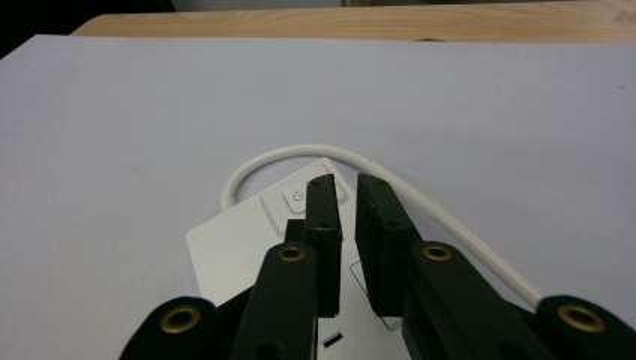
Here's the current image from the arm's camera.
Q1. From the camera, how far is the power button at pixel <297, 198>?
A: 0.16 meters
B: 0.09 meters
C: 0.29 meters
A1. A

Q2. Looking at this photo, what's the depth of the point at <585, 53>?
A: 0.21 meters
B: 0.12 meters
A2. A

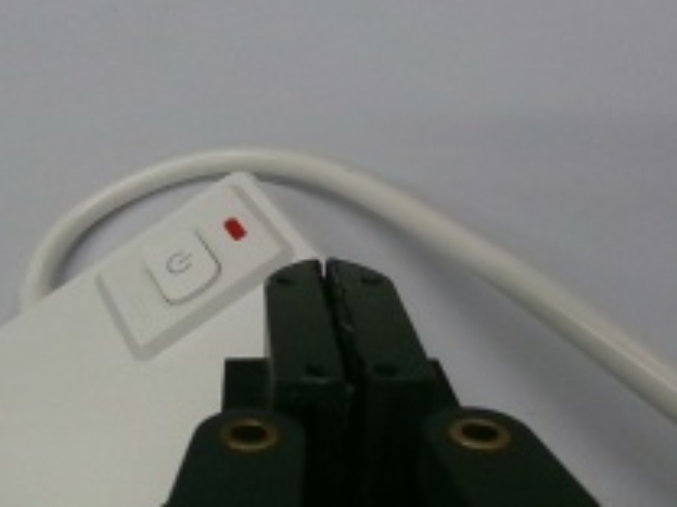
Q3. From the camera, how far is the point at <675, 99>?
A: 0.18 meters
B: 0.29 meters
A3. A

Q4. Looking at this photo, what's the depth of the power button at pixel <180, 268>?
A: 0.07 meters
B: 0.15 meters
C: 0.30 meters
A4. B

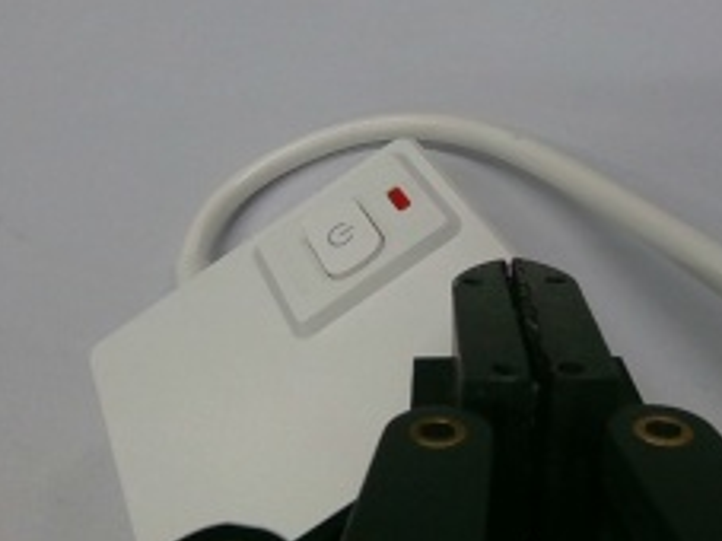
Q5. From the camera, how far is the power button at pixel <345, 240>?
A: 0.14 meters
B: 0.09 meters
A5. A

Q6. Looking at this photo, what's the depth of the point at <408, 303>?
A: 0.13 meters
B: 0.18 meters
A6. A

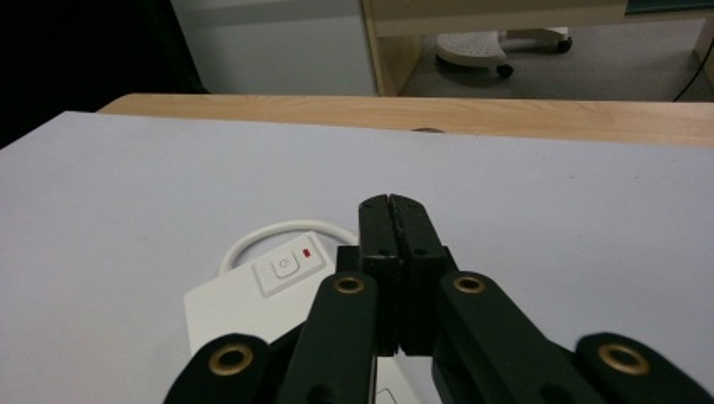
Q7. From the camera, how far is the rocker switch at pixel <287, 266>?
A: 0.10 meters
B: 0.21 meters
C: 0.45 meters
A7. B

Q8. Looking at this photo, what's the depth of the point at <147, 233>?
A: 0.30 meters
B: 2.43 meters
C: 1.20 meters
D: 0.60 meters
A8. A

